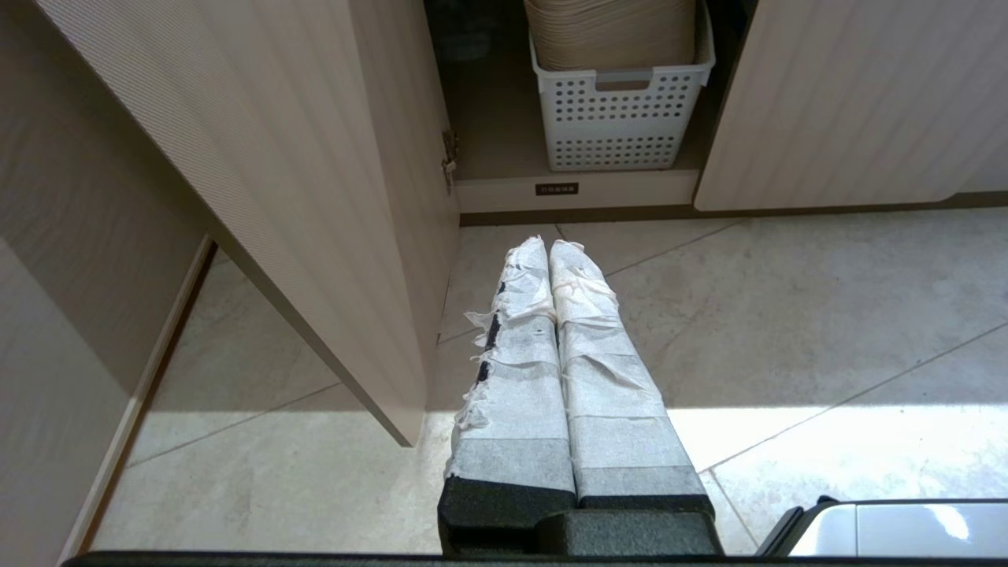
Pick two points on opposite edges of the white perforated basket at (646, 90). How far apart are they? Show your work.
Real size ≈ 24.3 cm
Edge pixels: (541, 108), (707, 80)
Size in pixels = sqrt((707 - 541)^2 + (108 - 80)^2) = 168 px
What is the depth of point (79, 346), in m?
0.699
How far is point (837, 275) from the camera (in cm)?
83.2
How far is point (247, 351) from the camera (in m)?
0.850
